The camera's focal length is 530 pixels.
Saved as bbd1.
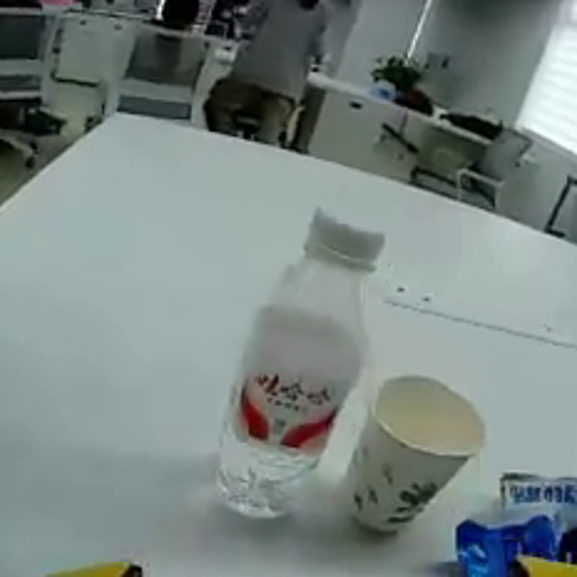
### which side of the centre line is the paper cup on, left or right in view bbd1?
Right

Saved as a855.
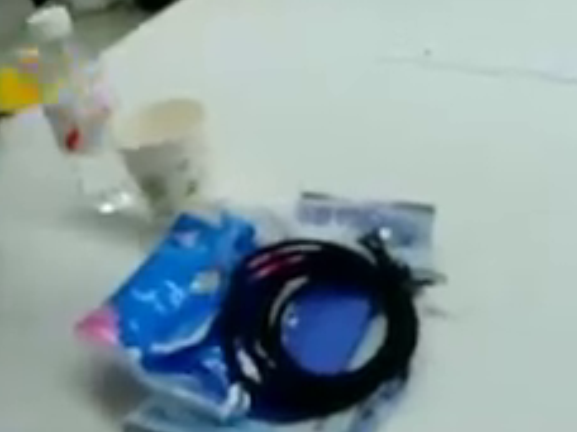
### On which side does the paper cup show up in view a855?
Left

